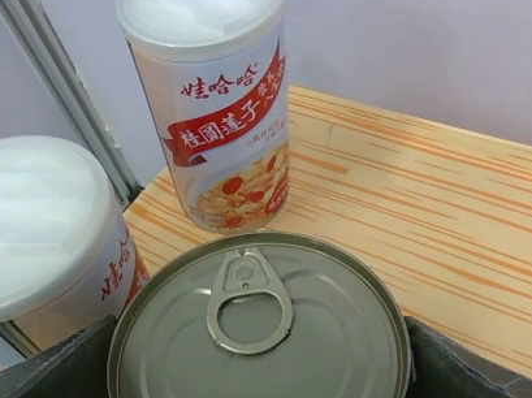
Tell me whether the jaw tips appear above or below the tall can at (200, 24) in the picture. Below
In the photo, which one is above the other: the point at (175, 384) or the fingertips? The fingertips
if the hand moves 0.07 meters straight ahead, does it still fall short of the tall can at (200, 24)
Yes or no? Yes
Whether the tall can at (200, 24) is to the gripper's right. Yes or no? No
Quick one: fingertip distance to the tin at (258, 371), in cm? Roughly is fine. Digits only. 3
